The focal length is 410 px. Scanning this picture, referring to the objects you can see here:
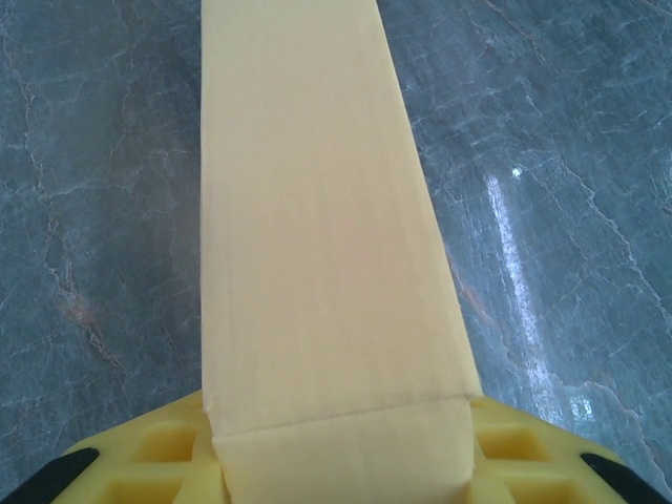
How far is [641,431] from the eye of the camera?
0.576 ft

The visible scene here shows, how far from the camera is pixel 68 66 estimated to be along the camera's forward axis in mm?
226

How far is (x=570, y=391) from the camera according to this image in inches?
7.09

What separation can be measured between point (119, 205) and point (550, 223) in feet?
0.701

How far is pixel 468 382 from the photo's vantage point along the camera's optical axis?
6.4 cm

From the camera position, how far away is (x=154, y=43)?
0.762 ft

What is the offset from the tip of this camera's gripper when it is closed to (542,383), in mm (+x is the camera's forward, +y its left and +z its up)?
(87, -92, -23)

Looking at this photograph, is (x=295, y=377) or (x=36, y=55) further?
(x=36, y=55)

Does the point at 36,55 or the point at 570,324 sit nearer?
the point at 570,324

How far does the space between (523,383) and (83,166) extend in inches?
9.25

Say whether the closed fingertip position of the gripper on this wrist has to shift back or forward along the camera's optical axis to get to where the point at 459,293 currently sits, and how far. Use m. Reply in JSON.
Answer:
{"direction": "forward", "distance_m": 0.099}

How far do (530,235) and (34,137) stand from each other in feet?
0.845

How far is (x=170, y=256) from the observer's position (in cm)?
19.4

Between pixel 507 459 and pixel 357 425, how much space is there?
25mm

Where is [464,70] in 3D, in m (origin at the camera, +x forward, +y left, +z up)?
(0.232, -0.076, 0.103)

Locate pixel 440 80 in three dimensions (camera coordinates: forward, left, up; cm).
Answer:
(23.0, -6.1, 9.6)

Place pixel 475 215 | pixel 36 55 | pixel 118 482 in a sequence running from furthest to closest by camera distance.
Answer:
pixel 36 55, pixel 475 215, pixel 118 482

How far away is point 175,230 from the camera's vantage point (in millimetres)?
198

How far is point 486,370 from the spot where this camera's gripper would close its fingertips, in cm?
11.3

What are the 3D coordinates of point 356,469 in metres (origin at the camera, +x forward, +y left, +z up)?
(0.063, -0.004, -0.033)

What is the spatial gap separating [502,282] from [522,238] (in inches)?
1.01

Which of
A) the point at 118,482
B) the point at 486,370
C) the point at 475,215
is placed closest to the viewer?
the point at 118,482

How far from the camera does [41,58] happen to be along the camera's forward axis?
8.94 inches

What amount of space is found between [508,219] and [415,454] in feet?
0.553

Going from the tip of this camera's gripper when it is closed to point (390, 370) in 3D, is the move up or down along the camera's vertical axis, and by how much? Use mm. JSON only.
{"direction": "up", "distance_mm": 16}

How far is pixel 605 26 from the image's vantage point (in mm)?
245

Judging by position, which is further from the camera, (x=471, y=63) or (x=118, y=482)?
(x=471, y=63)
